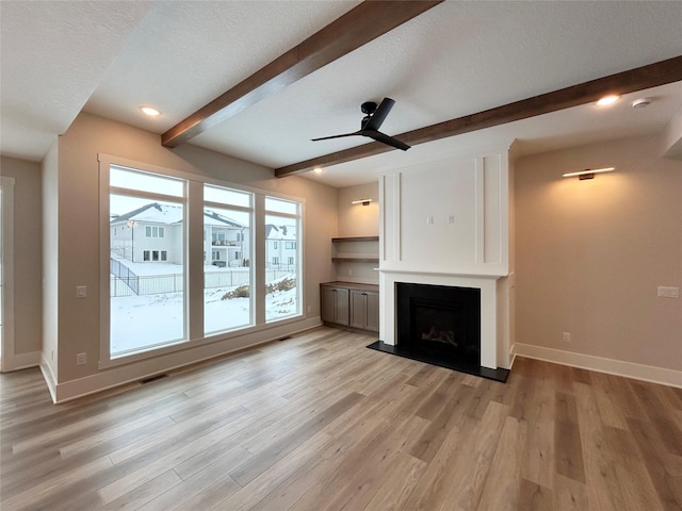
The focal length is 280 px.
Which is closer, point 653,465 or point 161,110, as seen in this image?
point 653,465

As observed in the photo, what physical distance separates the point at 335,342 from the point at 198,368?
6.81 feet

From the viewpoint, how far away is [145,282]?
358 cm

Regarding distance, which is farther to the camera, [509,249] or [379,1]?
[509,249]

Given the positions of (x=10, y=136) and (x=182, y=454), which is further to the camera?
(x=10, y=136)

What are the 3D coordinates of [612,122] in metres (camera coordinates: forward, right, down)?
(3.09, 2.95, -1.44)

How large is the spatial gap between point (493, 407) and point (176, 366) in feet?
12.3

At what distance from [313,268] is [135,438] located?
12.5ft

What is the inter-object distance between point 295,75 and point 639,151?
413cm

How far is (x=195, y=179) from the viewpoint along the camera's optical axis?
393 cm

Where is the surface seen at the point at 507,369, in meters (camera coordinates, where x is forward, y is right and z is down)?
(3.62, 2.12, 1.46)

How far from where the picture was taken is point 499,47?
6.62ft

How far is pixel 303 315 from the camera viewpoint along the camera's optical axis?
551 centimetres

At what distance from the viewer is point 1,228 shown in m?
3.60

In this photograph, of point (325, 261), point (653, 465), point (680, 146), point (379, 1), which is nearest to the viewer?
point (379, 1)

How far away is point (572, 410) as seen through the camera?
271 cm

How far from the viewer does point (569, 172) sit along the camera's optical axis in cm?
380

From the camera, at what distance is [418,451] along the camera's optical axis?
216 centimetres

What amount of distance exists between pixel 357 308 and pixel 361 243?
141 cm

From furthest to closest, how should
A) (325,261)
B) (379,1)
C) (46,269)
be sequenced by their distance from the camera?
(325,261) → (46,269) → (379,1)

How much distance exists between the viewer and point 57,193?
2.93 metres

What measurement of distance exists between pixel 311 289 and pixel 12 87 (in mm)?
4452

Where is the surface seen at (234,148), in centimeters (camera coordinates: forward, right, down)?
(405, -151, -152)
